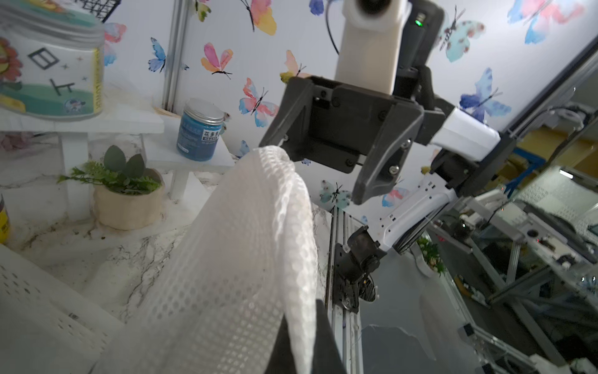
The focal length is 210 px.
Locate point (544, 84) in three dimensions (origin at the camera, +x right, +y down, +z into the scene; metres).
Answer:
(0.650, -0.267, 0.561)

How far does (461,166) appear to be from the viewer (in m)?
0.425

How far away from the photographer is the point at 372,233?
0.509 meters

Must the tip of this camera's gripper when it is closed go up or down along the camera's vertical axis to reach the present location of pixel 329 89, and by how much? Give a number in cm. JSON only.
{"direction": "up", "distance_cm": 12.5}

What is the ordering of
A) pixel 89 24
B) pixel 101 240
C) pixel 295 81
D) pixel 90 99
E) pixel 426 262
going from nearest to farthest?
1. pixel 295 81
2. pixel 89 24
3. pixel 90 99
4. pixel 101 240
5. pixel 426 262

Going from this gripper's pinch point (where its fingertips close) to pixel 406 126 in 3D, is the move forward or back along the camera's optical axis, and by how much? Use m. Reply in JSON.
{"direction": "forward", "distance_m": 0.043}

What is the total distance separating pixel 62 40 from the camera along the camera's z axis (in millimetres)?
180

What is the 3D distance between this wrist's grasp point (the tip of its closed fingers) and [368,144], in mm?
125

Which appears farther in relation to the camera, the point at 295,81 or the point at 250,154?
the point at 295,81

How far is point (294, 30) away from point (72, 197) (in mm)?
627

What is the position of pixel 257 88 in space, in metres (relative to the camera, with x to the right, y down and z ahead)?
(-0.148, -0.319, 0.697)

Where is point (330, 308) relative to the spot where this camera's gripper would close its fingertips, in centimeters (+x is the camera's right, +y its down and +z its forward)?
(6.7, 20.7, 39.7)

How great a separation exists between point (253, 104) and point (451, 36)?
596 millimetres

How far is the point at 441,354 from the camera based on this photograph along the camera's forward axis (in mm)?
564

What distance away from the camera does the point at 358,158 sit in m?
0.178

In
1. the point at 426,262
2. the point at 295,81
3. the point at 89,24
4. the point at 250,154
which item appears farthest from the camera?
the point at 426,262

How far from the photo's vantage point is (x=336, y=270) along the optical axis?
58.0 cm

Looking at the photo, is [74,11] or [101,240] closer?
[74,11]

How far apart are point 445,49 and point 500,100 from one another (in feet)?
0.698

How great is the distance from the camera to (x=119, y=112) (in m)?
0.261

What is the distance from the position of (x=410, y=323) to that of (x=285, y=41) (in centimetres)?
84.4

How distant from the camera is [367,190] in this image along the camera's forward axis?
5.38 inches

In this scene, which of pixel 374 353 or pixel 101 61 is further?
pixel 374 353

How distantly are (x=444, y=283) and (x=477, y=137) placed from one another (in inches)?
28.55

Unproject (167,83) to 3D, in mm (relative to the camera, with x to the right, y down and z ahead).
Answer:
(-457, -341, 713)

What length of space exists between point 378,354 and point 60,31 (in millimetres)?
666

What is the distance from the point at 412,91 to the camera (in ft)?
0.698
